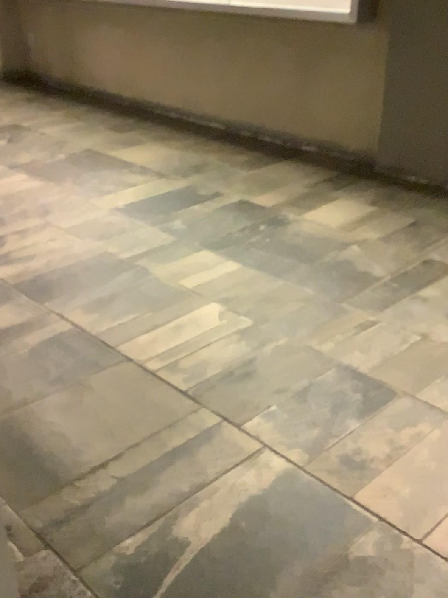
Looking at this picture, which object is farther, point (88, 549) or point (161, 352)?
point (161, 352)

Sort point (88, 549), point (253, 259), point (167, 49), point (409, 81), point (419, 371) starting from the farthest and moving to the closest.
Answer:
point (167, 49) → point (409, 81) → point (253, 259) → point (419, 371) → point (88, 549)

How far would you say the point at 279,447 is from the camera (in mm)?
1732

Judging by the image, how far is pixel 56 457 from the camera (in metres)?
1.70

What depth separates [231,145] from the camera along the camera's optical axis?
14.2ft

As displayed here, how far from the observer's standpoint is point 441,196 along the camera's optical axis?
3493mm

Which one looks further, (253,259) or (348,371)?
(253,259)

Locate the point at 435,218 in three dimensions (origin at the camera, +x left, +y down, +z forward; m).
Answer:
(-0.97, -0.37, 3.16)

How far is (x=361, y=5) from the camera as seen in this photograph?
3.62m

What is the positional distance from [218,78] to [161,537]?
147 inches

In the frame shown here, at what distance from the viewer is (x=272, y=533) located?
1475 mm

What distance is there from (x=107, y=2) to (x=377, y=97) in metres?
2.38

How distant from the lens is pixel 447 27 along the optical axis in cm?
329

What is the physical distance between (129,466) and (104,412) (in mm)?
241

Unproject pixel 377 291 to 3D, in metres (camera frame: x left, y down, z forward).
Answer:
(-0.56, -0.03, 2.49)

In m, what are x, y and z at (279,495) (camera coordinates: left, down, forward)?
(-0.13, 0.46, 1.58)

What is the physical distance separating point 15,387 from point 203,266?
972 millimetres

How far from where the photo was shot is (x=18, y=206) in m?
3.34

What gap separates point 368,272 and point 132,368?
1.05 m

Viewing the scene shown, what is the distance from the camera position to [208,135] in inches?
179

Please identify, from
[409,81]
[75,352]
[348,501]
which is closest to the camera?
[348,501]

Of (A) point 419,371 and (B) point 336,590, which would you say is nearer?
(B) point 336,590

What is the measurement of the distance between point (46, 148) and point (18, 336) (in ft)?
7.55
